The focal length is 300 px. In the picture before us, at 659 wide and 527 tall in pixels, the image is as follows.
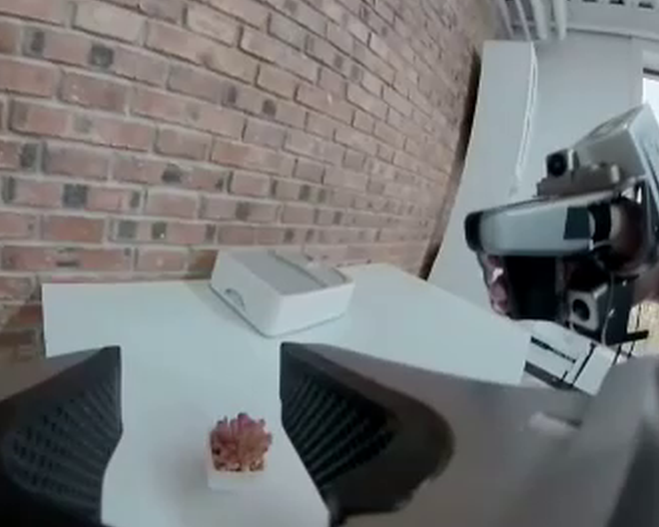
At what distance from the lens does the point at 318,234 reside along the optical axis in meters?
0.92

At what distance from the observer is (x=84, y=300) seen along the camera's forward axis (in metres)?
0.39

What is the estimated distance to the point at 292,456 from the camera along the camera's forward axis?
0.34 metres

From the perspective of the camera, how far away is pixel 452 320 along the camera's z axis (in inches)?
37.76

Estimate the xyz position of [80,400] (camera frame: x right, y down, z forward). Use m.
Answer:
(-0.065, 0.044, 0.065)

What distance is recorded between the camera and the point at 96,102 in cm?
32.0

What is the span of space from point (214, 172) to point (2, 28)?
0.45 m

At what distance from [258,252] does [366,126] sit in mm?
525

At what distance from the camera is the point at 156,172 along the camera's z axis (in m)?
0.45

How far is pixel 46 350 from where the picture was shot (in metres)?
0.27

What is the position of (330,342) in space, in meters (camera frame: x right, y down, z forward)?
(0.005, 0.151, 0.605)

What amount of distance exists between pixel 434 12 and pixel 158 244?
1.36 metres

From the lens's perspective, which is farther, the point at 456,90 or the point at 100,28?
the point at 456,90

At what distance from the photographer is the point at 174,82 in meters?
0.41

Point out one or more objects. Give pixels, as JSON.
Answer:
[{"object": "flower", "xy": [238, 444]}]

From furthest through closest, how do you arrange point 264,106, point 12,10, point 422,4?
point 422,4
point 264,106
point 12,10

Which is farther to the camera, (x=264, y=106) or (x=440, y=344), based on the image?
(x=440, y=344)

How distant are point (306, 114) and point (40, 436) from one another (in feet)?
2.48
